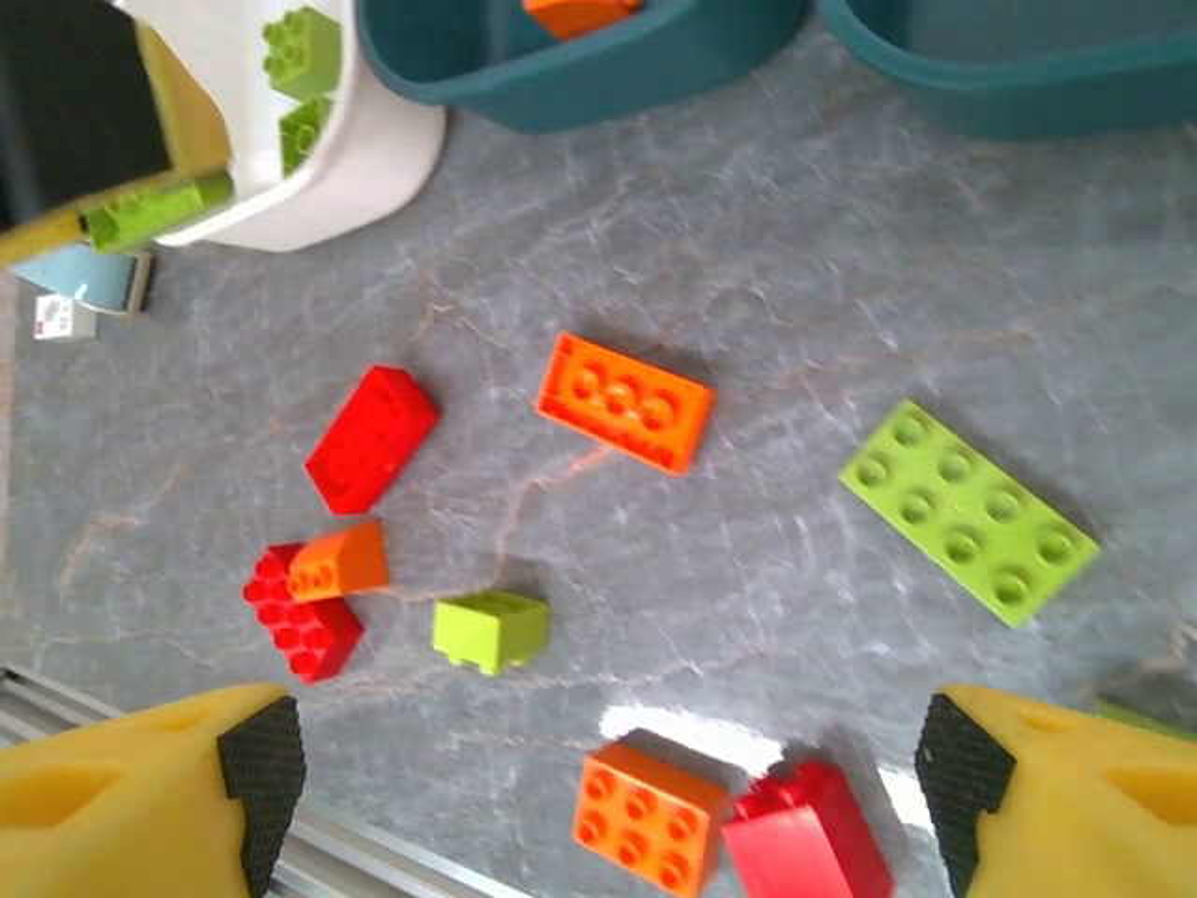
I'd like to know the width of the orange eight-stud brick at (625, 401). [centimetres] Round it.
I'd estimate 3 centimetres.
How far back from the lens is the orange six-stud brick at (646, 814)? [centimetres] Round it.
Around 24 centimetres.
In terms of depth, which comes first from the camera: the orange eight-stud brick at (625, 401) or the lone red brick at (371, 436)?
The orange eight-stud brick is closer.
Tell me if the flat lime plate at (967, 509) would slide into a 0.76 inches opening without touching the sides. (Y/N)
N
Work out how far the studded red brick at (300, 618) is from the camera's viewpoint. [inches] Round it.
Around 13 inches.
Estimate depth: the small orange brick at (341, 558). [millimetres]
I'd say 319 millimetres.
